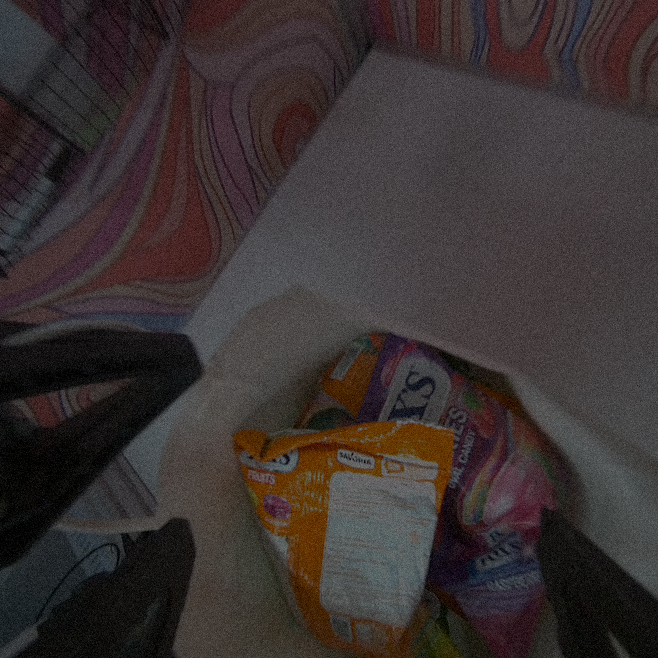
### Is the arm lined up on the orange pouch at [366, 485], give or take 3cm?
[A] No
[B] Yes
[A]

